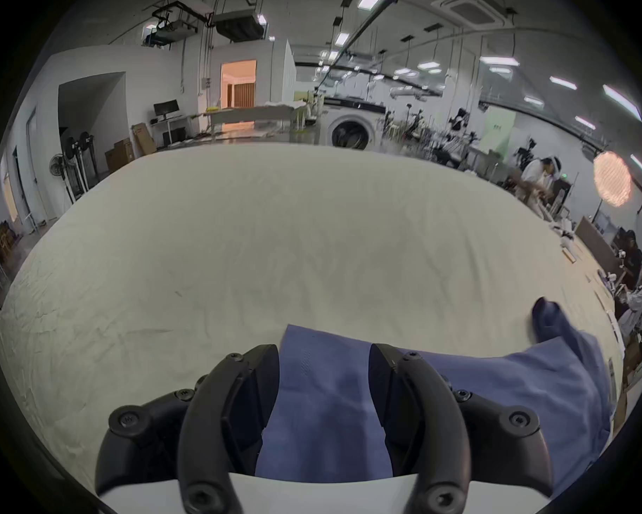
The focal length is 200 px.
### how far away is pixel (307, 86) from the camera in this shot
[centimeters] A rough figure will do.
524cm

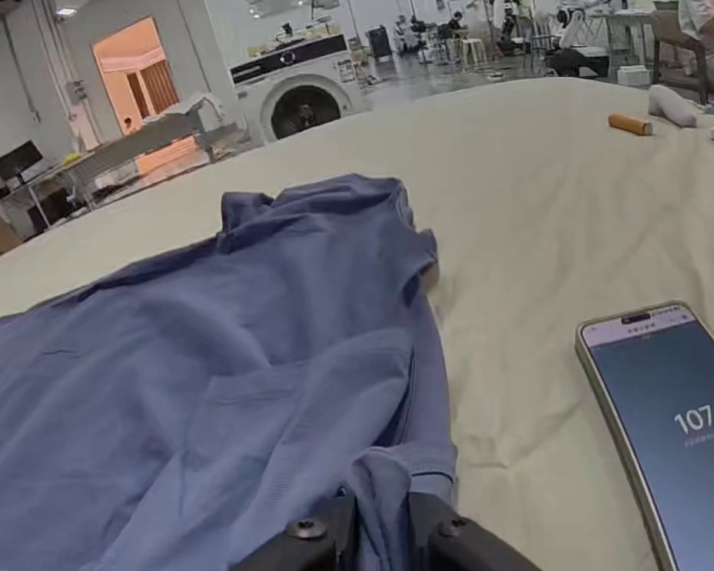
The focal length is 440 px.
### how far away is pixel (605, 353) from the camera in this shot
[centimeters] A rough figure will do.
20cm

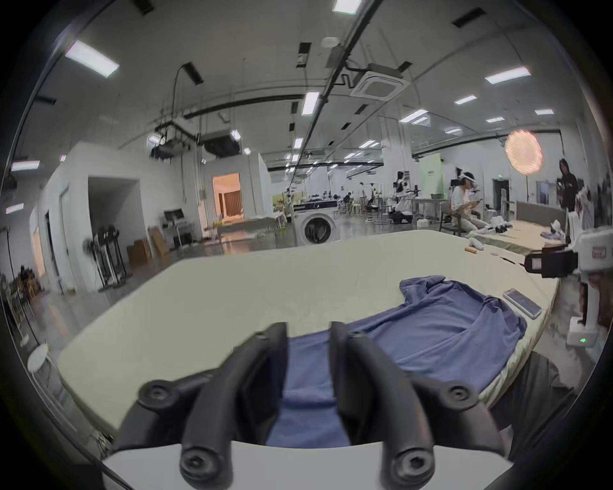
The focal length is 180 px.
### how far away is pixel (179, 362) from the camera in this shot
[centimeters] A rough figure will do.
29cm

